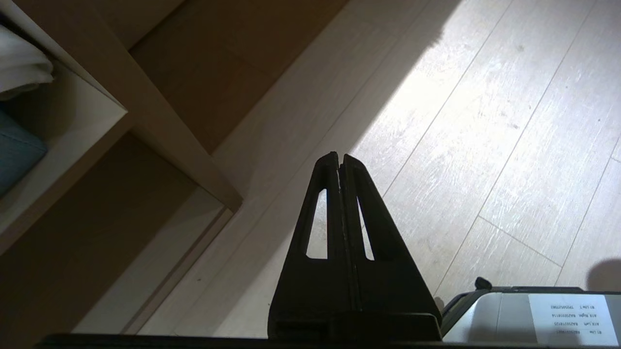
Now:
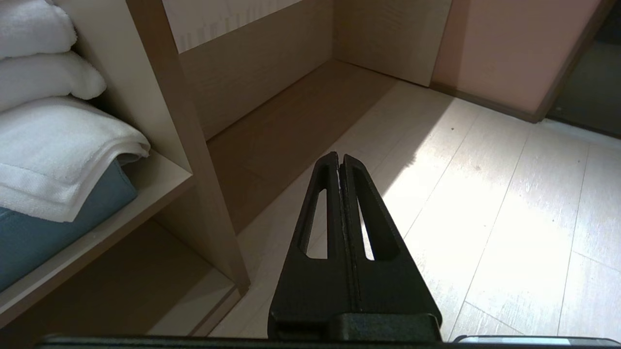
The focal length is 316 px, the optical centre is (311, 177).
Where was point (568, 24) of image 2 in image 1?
out of view
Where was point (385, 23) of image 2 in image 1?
out of view
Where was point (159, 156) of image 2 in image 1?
[72, 76]
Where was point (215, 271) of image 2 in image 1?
[200, 191]
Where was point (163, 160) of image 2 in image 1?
[79, 83]
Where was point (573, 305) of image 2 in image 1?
[595, 220]
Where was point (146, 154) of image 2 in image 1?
[48, 78]
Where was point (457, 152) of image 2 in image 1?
[497, 25]
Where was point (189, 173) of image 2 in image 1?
[122, 110]
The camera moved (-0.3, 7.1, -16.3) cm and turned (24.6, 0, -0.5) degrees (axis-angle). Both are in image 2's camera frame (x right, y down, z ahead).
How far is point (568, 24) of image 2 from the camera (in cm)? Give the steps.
In image 1: out of view, so can't triangulate
Estimated depth ≈ 102.9 cm
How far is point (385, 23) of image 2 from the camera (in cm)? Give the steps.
In image 1: out of view, so can't triangulate
Estimated depth ≈ 135.7 cm
